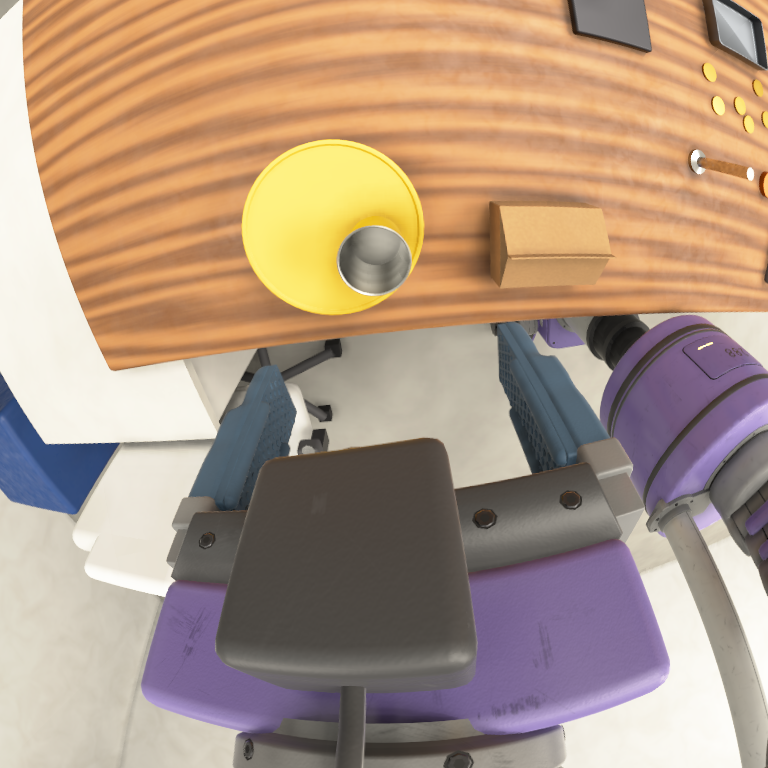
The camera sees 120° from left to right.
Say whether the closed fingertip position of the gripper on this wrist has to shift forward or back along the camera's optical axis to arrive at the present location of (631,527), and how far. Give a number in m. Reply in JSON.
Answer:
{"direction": "back", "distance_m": 0.089}

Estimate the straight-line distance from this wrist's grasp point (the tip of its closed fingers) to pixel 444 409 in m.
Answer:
1.574

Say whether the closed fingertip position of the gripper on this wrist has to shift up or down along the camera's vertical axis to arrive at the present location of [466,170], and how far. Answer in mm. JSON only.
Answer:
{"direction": "up", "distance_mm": 290}

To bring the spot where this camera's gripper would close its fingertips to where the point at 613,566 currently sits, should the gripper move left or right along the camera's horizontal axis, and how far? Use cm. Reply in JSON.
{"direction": "right", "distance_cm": 3.7}

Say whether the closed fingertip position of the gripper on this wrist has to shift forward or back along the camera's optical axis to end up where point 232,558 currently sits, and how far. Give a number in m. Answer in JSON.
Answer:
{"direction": "back", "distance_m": 0.091}

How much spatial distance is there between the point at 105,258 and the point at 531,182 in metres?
0.711

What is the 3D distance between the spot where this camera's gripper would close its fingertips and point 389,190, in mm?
272

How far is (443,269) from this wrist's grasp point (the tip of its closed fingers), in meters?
0.412

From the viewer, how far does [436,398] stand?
1663mm

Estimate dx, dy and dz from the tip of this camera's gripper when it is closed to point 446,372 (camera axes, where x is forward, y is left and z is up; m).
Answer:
(1.422, -0.270, 0.044)

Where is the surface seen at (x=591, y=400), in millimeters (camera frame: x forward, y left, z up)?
(1677, -1071, -85)

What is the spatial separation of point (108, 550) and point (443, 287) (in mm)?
831

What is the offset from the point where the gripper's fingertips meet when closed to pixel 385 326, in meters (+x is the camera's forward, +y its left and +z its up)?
(0.424, 0.000, 0.086)

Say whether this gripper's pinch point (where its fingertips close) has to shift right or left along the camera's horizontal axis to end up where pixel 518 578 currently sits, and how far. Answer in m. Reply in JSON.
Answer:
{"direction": "right", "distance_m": 0.020}

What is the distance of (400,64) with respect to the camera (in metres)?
0.350

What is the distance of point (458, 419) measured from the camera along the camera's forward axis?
5.702 ft

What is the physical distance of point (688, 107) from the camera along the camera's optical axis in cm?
32.4

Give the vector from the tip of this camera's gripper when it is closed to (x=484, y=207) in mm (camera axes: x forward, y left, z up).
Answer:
(310, -141, 247)

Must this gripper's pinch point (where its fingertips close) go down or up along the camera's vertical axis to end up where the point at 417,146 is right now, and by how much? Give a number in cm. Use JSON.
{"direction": "up", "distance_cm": 31.5}

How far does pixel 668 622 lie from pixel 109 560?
488.5 cm
